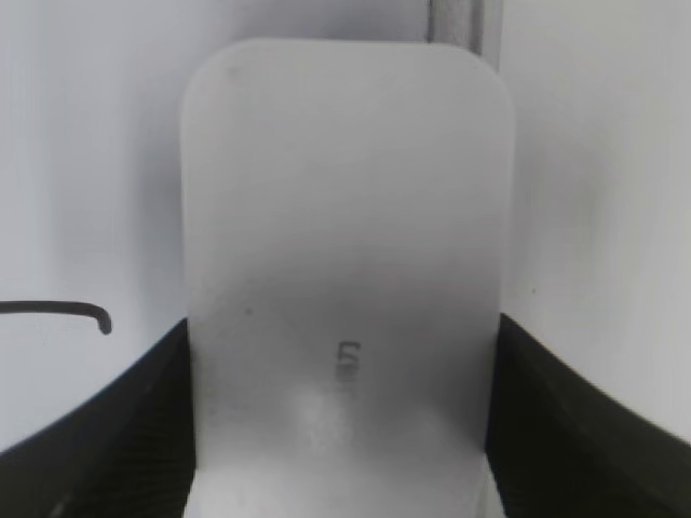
distance from the eraser @ 347,247 to the point at 353,103, in meters?
0.025 m
Camera-to-eraser @ 347,247 range, in meters?
0.095 m
Which one is deeper in the image, the point at 353,280 or the point at 596,291?
the point at 596,291
What's the depth to the point at 539,130, in meters?
0.158 m
Say the depth of the point at 114,297. Measure in meters.
0.151 m
For this image, determine the depth of the point at 627,272. Measure in meters.
0.168 m
Let me check the distance from the point at 204,207 to the point at 627,272. Measure in meters.
0.137 m
Quick one: depth of the point at 204,207, in meters?
0.094 m
